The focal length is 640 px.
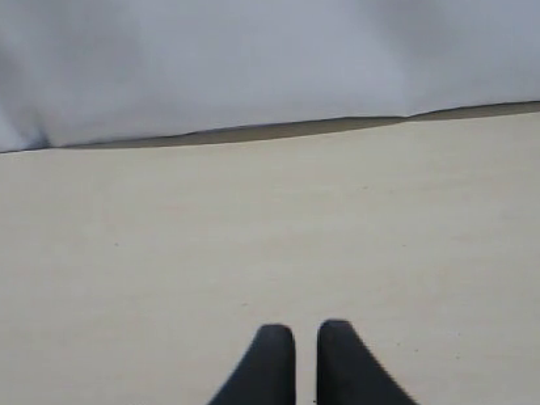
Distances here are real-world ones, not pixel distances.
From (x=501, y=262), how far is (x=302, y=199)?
0.183m

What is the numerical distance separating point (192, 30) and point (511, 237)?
36.2cm

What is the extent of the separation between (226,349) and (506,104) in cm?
43.0

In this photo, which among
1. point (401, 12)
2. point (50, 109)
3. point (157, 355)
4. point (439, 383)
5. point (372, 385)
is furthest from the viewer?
point (50, 109)

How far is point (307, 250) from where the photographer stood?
1.634ft

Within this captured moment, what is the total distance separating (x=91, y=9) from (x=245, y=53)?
0.156m

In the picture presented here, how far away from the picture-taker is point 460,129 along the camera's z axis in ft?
2.158

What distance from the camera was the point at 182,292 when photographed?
472 millimetres

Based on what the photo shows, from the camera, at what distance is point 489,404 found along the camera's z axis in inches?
13.70

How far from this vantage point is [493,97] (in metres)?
0.662

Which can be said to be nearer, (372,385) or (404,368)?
(372,385)

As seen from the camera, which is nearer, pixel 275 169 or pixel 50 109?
pixel 275 169

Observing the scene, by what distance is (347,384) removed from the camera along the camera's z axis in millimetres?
90

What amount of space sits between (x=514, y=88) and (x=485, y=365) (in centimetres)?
37.2

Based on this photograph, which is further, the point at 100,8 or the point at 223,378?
the point at 100,8

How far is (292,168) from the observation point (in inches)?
24.67

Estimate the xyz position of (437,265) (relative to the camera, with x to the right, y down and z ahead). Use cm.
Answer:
(12.0, 4.5, 46.1)

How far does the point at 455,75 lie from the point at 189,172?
0.284m

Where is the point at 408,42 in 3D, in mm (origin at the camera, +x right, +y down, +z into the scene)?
(136, -157, 639)

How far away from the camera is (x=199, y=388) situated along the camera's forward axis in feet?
1.266

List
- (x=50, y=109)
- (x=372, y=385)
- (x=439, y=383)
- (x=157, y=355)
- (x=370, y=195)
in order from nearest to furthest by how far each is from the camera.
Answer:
(x=372, y=385) < (x=439, y=383) < (x=157, y=355) < (x=370, y=195) < (x=50, y=109)

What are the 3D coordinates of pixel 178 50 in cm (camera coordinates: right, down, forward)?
(-9.1, -15.2, 65.5)

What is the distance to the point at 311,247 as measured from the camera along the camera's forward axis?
0.503 meters
